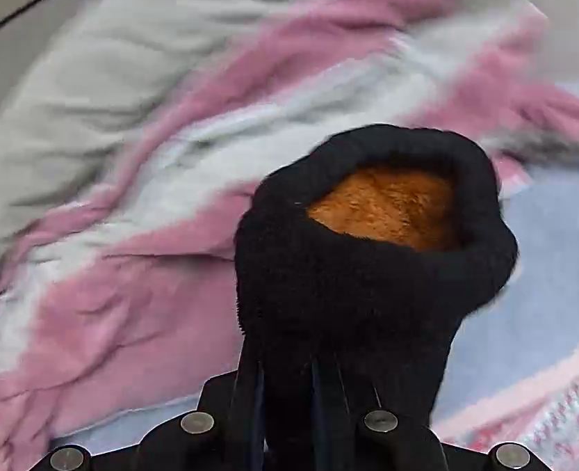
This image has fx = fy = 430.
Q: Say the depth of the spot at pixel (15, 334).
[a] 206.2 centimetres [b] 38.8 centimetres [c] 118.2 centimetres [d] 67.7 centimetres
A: [b]
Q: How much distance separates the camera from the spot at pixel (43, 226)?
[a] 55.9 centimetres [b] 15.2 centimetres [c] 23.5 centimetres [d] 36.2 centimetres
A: [d]
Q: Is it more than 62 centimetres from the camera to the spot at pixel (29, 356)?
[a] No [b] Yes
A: [a]
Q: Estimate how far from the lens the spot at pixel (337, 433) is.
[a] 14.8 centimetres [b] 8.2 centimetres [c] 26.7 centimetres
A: [b]
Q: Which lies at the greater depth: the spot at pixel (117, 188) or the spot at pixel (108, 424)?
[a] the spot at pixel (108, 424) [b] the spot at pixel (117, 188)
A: [a]
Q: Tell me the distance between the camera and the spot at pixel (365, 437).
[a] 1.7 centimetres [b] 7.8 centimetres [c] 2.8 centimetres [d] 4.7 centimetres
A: [b]
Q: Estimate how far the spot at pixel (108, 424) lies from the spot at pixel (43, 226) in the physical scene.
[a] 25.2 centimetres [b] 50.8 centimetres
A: [a]
